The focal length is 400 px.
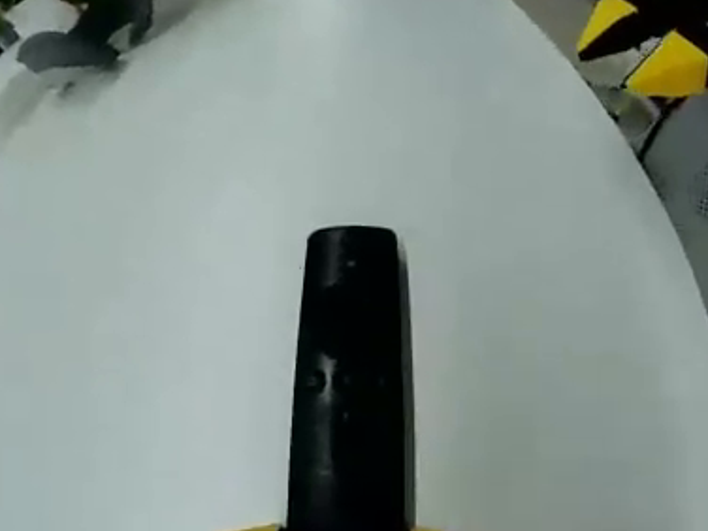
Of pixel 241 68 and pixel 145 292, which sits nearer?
pixel 145 292

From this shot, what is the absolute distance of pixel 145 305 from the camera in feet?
0.538

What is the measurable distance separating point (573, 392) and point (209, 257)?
17.0cm

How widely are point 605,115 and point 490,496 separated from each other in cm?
28.4

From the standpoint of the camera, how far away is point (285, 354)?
0.493 ft

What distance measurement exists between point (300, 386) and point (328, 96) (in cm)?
19.9

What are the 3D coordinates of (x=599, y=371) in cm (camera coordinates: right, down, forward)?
(10.5, 4.1, 14.2)

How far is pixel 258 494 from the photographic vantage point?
12.0 centimetres

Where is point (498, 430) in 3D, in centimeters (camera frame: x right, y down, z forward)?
(5.4, 5.9, 13.1)

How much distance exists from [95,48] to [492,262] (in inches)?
15.49

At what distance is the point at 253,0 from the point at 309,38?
6.82 inches

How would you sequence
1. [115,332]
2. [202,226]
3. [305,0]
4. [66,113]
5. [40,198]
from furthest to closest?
[305,0]
[66,113]
[40,198]
[202,226]
[115,332]

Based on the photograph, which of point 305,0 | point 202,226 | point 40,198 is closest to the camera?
point 202,226

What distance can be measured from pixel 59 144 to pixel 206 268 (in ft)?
0.721

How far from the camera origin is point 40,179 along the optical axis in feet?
0.752

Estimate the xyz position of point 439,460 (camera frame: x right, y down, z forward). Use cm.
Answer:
(3.1, 6.8, 12.6)

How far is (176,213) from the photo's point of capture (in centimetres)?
19.5

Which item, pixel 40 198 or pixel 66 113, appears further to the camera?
pixel 66 113

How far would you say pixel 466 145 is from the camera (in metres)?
0.219

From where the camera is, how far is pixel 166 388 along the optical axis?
0.142 m

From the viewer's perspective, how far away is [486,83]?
0.263 m

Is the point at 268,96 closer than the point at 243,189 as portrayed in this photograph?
No

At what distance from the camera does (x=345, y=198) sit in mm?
195
